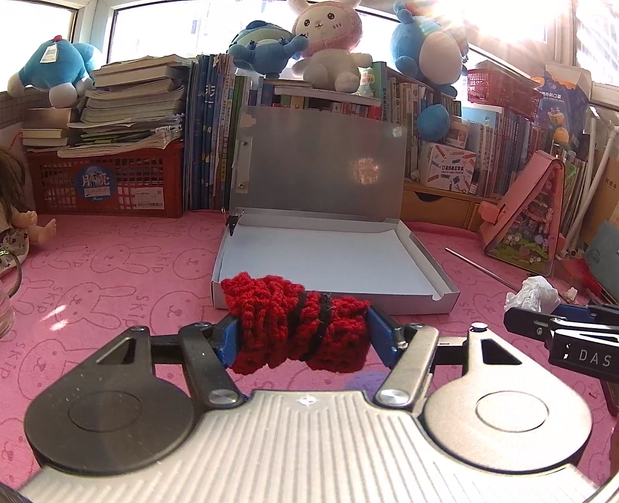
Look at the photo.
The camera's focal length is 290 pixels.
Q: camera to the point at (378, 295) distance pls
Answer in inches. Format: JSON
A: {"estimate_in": 12.2}
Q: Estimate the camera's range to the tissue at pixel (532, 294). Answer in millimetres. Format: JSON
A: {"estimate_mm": 171}
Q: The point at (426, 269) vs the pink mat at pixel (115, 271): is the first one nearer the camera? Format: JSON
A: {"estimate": false}
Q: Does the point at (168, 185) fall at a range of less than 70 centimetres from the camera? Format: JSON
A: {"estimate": true}
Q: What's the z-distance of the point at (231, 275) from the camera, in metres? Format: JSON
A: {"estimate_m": 0.352}
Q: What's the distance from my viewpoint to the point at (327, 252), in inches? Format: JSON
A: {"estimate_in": 17.5}
